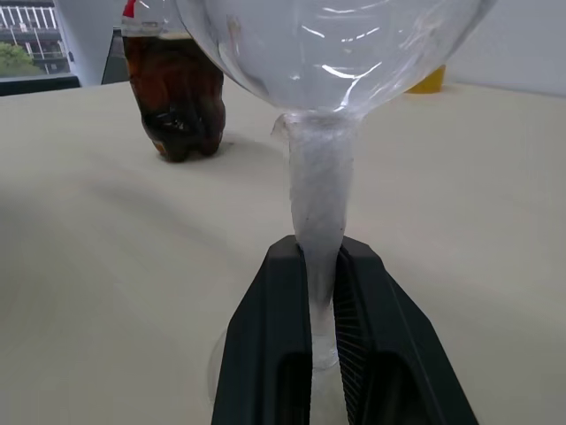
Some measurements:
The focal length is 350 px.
Weighing the dark brown drink at pixel (177,97) against the spot at pixel (431,64) for camera distance, the nearer is the spot at pixel (431,64).
In camera coordinates, the spot at pixel (158,71) has a depth of 25.2 centimeters.
The distance between the lens and the spot at pixel (206,160) is 32.3 centimeters.
Going straight from the dark brown drink at pixel (177,97) to the spot at pixel (315,153) covers 22.3 centimeters.
